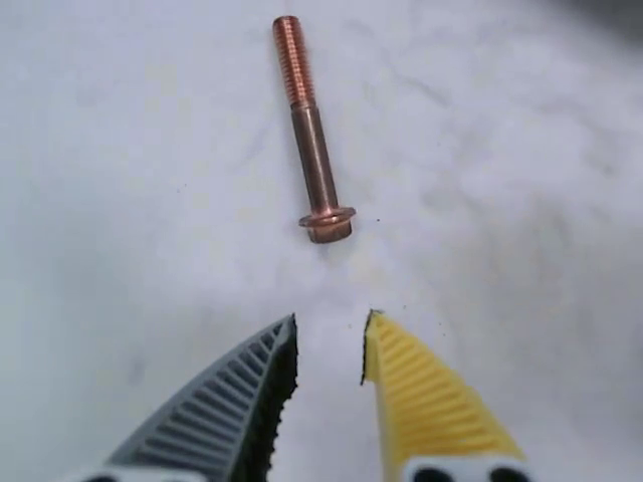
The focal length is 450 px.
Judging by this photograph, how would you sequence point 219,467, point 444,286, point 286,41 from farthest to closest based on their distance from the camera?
1. point 444,286
2. point 286,41
3. point 219,467

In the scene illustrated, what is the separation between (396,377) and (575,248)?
10.1 centimetres

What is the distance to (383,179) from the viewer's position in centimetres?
16.8

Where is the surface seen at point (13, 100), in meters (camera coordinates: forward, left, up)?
(0.176, 0.120, 0.055)

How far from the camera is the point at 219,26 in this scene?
16.1 cm

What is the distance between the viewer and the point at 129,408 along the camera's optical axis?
0.688ft

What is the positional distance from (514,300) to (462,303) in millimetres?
19

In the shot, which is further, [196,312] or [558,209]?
[196,312]

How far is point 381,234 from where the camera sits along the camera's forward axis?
0.174 metres

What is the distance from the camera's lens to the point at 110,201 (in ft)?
0.600

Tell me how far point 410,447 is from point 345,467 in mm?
133

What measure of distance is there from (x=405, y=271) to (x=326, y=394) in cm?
6.5

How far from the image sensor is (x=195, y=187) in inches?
6.98

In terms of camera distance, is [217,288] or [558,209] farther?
[217,288]

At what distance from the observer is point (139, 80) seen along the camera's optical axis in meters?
0.169

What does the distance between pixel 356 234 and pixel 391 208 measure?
0.055 feet

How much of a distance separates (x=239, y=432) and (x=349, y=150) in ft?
0.362

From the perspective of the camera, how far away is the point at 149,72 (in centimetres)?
16.8

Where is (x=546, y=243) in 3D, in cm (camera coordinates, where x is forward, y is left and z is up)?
(16.8, -8.2, -0.1)

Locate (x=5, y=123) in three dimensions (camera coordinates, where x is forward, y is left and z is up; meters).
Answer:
(0.179, 0.126, 0.047)

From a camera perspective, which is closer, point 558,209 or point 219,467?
point 219,467

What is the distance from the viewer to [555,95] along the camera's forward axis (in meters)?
0.155

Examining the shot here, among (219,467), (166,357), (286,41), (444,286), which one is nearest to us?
(219,467)
